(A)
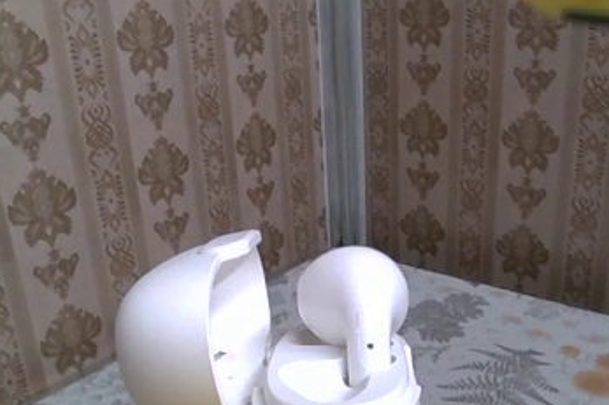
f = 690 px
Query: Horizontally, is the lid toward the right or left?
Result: left
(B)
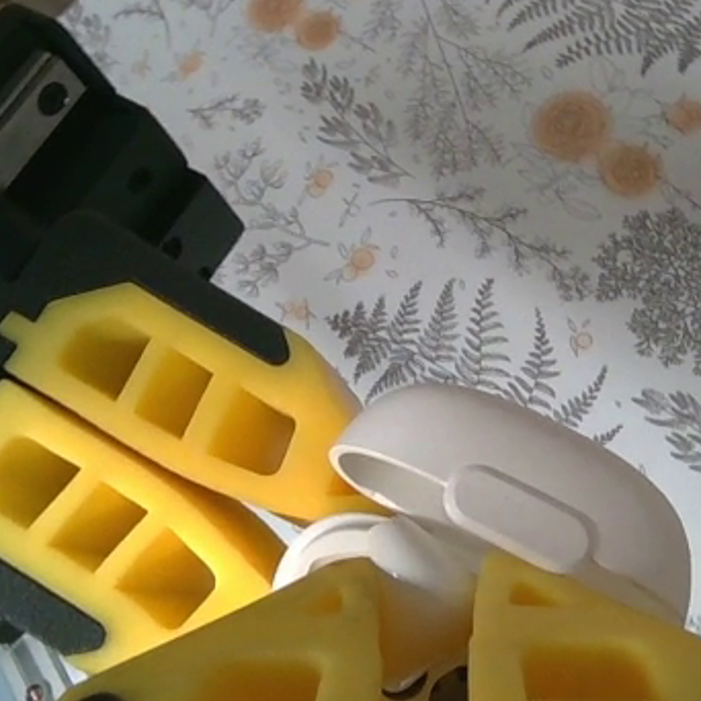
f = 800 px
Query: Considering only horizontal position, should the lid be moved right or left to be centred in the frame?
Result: left
